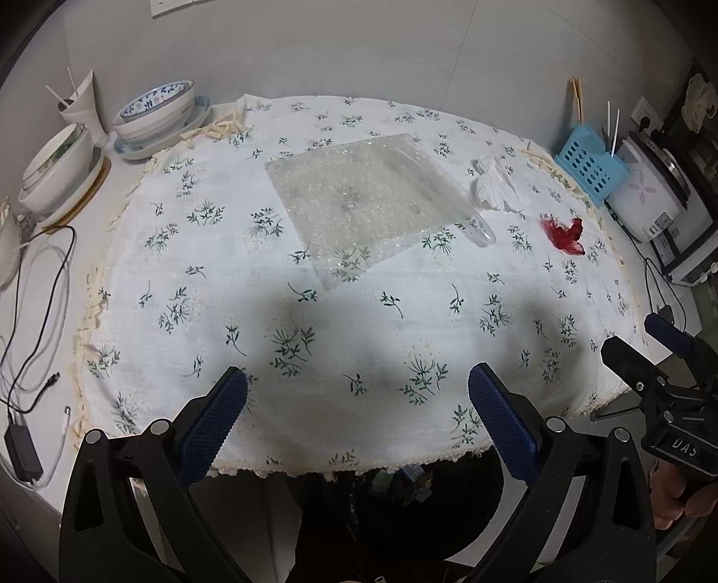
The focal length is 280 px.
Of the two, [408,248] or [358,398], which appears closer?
[358,398]

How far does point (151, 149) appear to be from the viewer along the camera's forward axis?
0.938 feet

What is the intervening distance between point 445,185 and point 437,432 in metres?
0.30

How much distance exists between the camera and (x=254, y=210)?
0.925 ft

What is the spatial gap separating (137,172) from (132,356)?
1.002 ft

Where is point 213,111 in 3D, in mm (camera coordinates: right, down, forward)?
(-268, -345, 382)

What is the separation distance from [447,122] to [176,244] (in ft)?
1.64

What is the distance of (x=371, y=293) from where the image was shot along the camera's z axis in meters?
0.26

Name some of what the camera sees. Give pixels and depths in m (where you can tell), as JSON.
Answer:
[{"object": "flowered tablecloth", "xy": [359, 314], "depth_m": 0.244}, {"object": "blue utensil holder", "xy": [588, 166]}, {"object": "crumpled white tissue", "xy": [498, 189], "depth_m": 0.332}, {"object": "white rice cooker", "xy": [646, 197]}, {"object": "black-lined trash bin", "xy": [404, 489], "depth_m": 0.520}]

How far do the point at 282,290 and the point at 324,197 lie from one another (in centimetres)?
12.3

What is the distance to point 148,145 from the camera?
28.8 cm

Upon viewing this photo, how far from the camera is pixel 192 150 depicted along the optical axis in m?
0.32

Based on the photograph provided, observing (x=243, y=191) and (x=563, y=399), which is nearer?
(x=563, y=399)

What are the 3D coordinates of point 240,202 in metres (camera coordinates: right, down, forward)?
(-0.133, -0.106, 0.285)

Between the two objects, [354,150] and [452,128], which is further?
[452,128]

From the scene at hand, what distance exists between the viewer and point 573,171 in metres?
0.43

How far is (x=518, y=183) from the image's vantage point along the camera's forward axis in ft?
1.26

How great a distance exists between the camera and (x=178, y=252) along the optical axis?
0.25 metres
